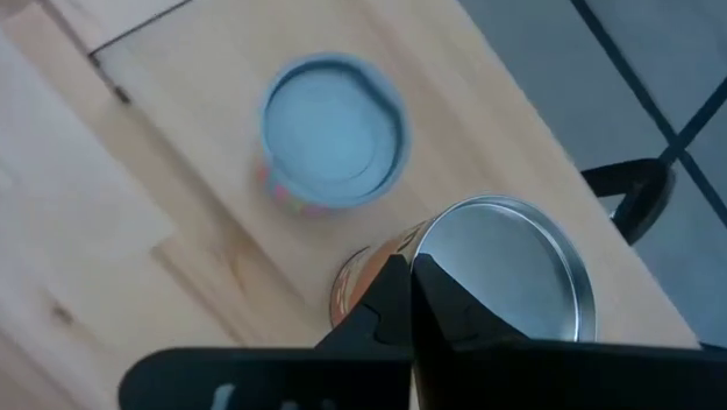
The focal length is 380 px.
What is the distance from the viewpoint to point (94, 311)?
203 millimetres

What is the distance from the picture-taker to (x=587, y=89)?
4.601 ft

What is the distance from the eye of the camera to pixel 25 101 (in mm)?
210

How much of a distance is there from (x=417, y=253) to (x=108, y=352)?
0.19m

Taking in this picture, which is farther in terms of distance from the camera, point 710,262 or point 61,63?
point 710,262

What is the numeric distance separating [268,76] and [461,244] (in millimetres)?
147

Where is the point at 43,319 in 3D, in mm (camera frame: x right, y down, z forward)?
(-169, 61, 196)

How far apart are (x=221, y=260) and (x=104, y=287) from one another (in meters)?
0.06

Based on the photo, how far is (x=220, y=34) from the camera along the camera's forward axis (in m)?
0.20

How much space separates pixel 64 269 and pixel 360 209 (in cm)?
16.4

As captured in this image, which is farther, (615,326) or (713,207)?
(713,207)

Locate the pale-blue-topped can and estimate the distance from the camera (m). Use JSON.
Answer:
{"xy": [332, 129], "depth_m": 0.154}

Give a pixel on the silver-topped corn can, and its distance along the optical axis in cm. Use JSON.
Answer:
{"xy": [507, 264], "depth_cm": 12.4}

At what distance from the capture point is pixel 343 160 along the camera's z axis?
0.15 metres

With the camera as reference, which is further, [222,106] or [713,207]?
[713,207]

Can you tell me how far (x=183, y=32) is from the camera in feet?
0.65

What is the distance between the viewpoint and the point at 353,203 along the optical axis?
0.15m

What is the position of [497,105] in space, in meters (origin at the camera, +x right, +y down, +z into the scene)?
(0.087, -0.065, 0.247)

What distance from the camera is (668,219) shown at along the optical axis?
4.635 ft
